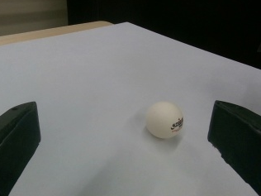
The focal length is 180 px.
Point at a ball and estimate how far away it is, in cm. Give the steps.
Pixel: (164, 120)
Edges: (146, 119), (183, 119)
Span in pixels = 183 - 146 = 37 px
True span: about 3.7 cm
Distance from the camera = focal length * true span / span in pixels = 180 * 3.7 / 37 = 18.0 cm
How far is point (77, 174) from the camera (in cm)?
15.8
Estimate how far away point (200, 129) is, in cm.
22.1
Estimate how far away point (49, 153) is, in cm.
17.0
